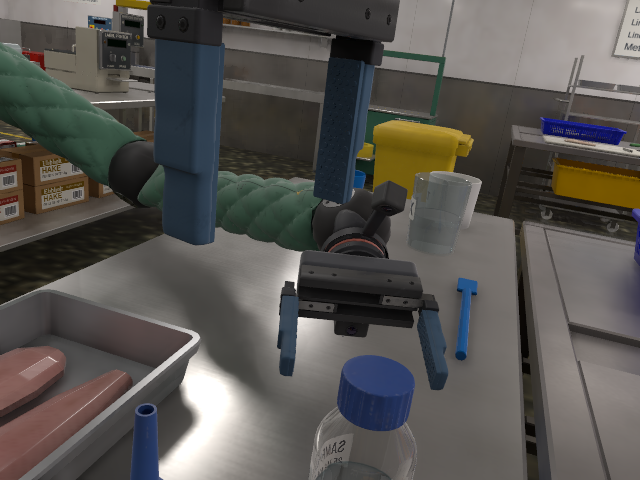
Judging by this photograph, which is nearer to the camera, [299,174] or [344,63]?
[344,63]

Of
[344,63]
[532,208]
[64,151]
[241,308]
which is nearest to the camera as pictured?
[344,63]

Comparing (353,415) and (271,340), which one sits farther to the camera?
(271,340)

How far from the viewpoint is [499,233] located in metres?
1.23

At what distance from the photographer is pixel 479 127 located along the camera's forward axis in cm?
575.2

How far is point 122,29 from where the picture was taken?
11.399 ft

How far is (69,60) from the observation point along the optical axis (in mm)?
2940

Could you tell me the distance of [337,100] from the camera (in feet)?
0.91

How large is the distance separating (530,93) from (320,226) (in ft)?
18.38

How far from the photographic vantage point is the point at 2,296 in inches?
94.21

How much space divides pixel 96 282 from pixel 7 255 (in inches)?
97.67

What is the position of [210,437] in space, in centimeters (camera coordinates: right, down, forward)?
(-9.7, 17.6, 47.1)

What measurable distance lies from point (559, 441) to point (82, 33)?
10.134 ft

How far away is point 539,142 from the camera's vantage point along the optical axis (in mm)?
3413

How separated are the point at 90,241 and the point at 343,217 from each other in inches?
116.15

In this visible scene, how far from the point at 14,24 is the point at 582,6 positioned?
4912 millimetres

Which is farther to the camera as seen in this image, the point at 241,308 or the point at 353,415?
the point at 241,308

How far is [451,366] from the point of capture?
63.8cm

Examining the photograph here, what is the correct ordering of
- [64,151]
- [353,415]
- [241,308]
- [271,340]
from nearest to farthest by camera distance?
[353,415] → [271,340] → [241,308] → [64,151]

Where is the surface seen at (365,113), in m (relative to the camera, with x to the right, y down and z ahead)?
(0.024, -0.067, 0.282)

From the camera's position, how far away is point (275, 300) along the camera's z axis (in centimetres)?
75.0

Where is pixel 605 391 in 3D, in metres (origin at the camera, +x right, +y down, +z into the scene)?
(0.338, 0.179, 0.628)

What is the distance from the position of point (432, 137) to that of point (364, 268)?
8.321 feet
